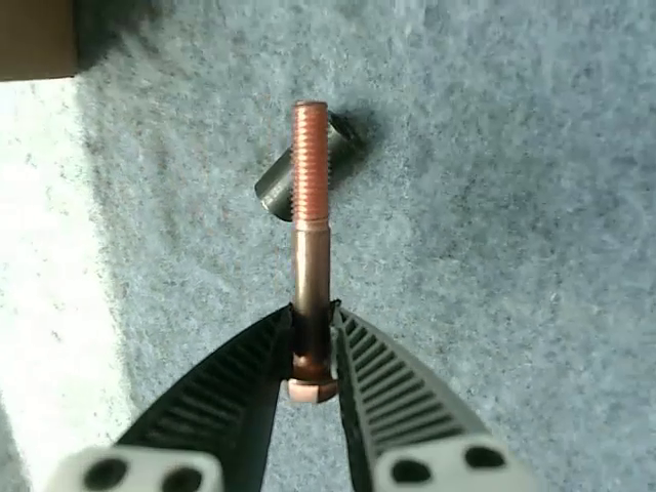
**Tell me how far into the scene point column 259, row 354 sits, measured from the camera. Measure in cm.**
10.9 centimetres.

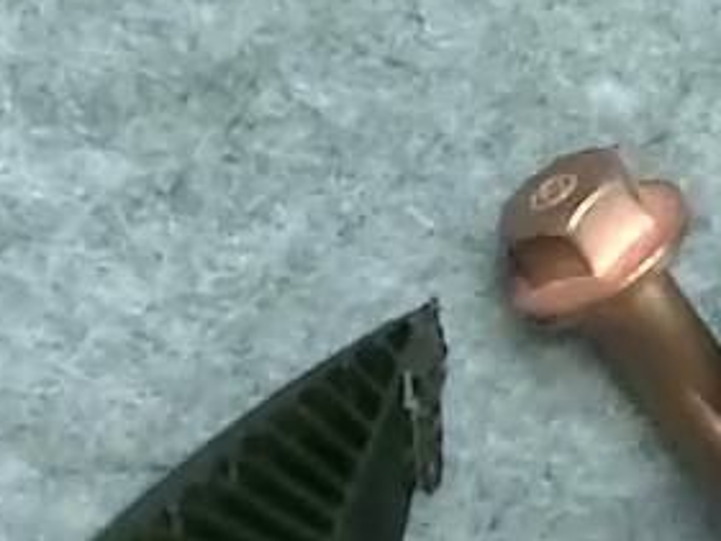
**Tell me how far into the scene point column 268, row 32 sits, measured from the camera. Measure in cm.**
11.8 centimetres.

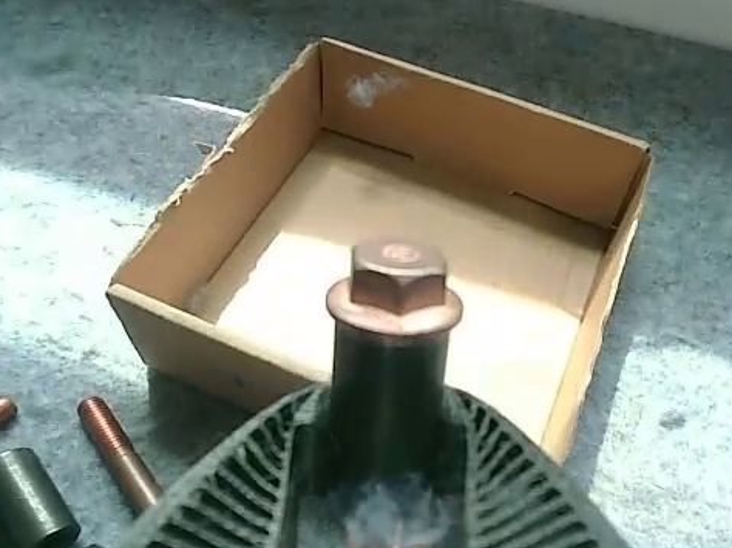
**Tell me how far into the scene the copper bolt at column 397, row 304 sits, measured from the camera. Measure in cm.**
9.9 centimetres.

